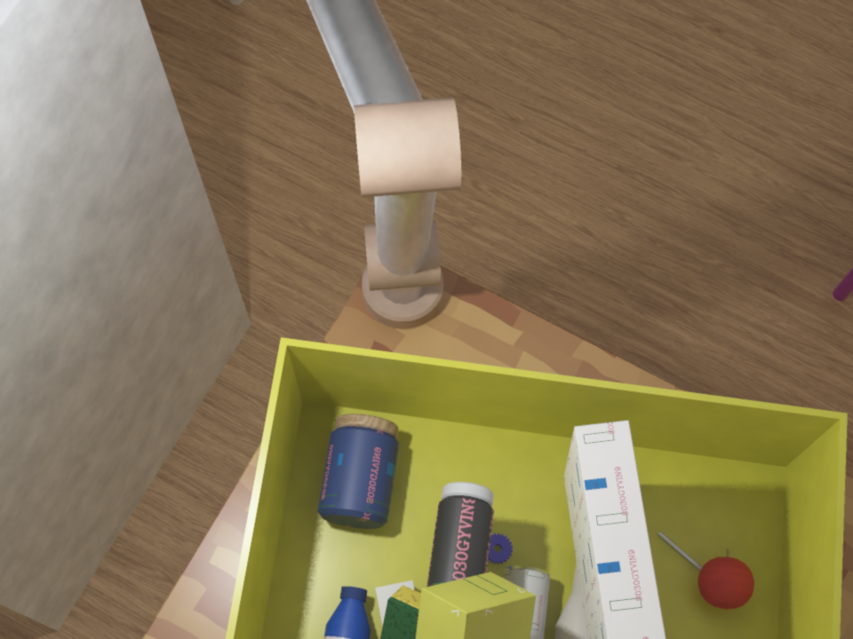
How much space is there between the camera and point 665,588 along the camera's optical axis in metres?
1.56

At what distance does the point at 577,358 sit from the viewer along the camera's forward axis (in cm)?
165.6

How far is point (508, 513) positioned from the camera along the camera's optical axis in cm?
158.8

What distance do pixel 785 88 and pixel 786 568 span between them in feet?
4.54

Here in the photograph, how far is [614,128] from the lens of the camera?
2639 mm

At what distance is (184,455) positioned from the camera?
2411mm

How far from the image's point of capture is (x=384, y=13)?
272.1 cm

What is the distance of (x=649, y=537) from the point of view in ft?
5.18

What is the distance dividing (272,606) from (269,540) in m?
0.10

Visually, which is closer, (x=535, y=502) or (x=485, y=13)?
(x=535, y=502)

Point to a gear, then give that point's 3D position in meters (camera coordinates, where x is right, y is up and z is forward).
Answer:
(504, 551), at (0.090, -0.270, 1.565)

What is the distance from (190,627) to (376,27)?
0.75m

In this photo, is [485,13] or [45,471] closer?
[45,471]

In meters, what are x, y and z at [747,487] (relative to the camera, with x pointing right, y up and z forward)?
(0.382, -0.200, 1.601)

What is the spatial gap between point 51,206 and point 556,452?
0.65 meters

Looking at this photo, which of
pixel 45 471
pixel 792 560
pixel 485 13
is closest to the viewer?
pixel 792 560

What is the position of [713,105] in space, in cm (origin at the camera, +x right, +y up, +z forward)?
(56.5, 42.3, 265.8)

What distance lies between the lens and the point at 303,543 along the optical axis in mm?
1574
